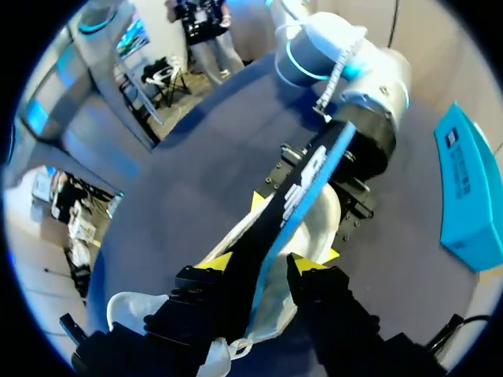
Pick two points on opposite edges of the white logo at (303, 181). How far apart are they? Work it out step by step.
Physical size ≈ 5.2 cm
Endpoints: (285, 209), (326, 148)
Size in the image = sqrt((326 - 285)^2 + (209 - 148)^2) = 73 px
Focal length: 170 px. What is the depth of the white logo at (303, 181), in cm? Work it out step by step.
Distance from the camera = focal length * physical size / size in the image = 170 * 5.2 / 73 = 12.1 cm
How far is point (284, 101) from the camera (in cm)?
32.7
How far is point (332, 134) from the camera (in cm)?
10.8
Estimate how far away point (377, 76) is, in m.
0.135
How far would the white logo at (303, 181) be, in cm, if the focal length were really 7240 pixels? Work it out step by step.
Distance from the camera = focal length * physical size / size in the image = 7240 * 5.2 / 73 = 515.7 cm
